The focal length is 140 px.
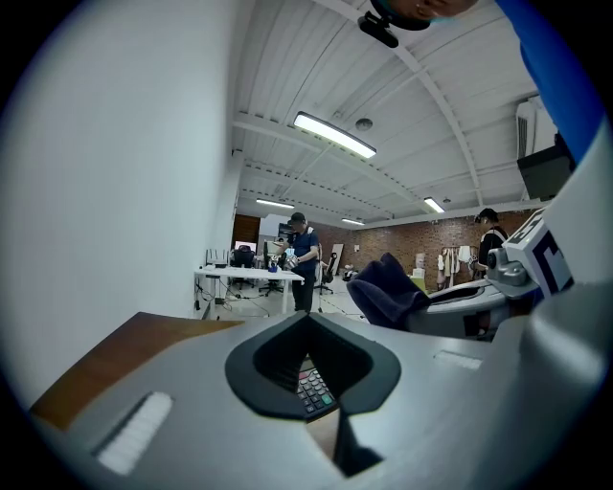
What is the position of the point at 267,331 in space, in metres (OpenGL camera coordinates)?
(-0.023, -0.051, -0.074)

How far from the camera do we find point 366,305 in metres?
0.14

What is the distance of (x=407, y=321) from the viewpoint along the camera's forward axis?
0.362 ft

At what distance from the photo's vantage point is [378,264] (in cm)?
15.1

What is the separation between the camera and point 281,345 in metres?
0.07

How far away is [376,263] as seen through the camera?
0.501 feet

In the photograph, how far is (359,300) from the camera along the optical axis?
0.15m

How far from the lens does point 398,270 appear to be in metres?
0.14

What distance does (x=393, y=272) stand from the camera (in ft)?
0.46

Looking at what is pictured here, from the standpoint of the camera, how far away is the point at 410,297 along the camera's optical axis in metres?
0.12
